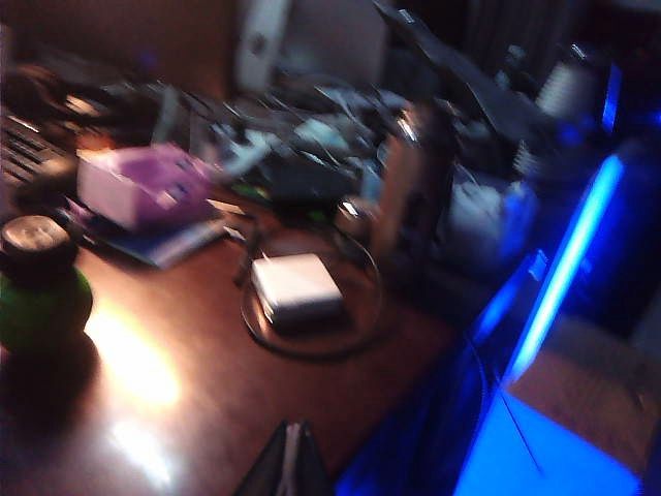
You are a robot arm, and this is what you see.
[request] Depth of the surface at (155, 348) from the viewer (m)? No need to be exact. Reply in plain English.
[reply] The depth is 0.43 metres.
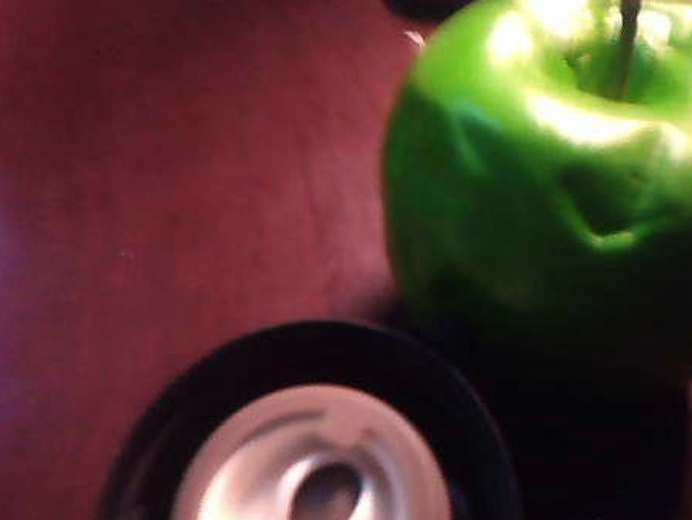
[request] Depth of the surface at (109, 59) from the viewer (m)? No need to be exact. Reply in plain English.
[reply] The depth is 0.23 metres.
